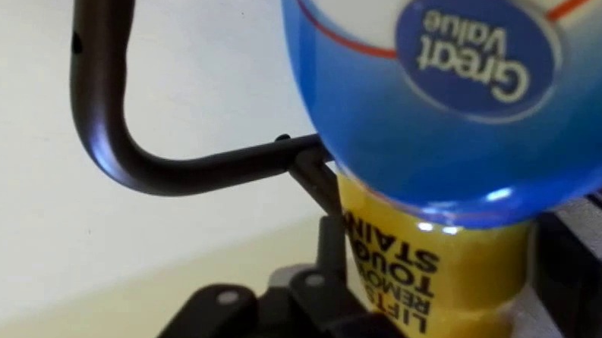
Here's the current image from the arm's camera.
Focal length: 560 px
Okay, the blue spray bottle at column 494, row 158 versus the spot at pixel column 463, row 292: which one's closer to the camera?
blue spray bottle at column 494, row 158
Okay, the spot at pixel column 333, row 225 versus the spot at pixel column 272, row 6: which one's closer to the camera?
spot at pixel column 333, row 225
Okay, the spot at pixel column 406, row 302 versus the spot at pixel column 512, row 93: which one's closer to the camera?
spot at pixel column 512, row 93
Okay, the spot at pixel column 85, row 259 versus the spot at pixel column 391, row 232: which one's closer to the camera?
spot at pixel column 391, row 232
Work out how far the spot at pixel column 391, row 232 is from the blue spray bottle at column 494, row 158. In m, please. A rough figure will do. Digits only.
0.04
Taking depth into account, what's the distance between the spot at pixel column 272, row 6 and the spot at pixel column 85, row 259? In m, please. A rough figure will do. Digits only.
0.39
